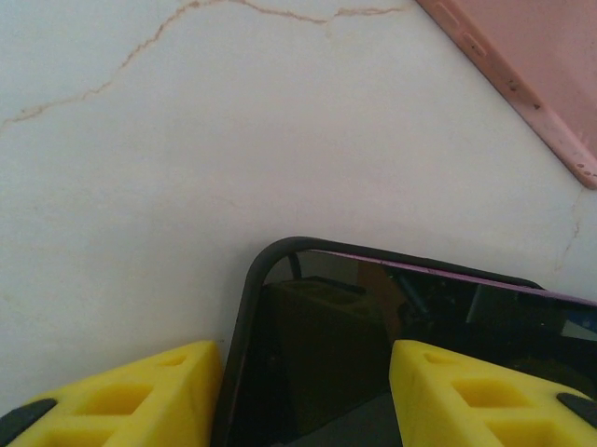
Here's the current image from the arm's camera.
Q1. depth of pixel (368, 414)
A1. 97 mm.

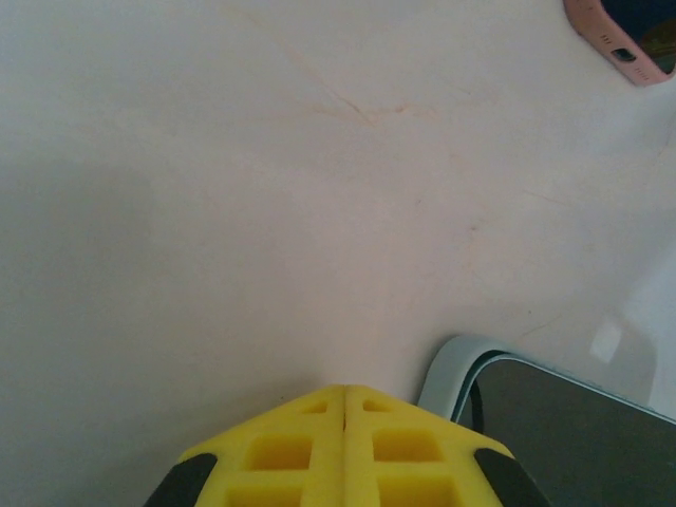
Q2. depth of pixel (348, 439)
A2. 67 mm.

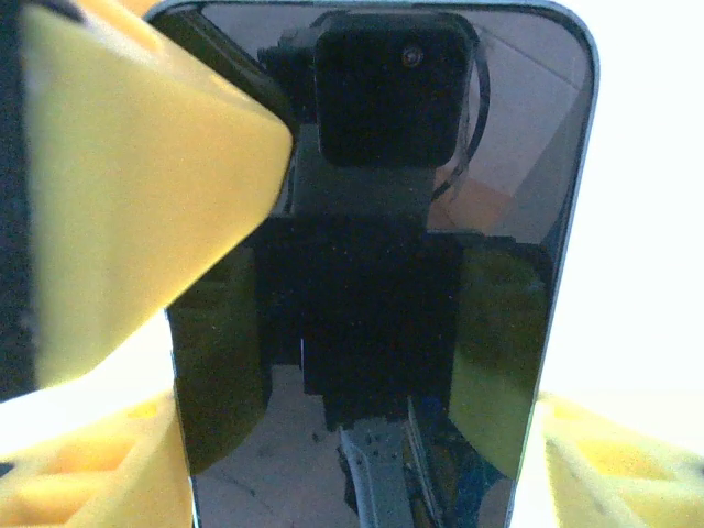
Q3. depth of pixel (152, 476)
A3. 62 mm.

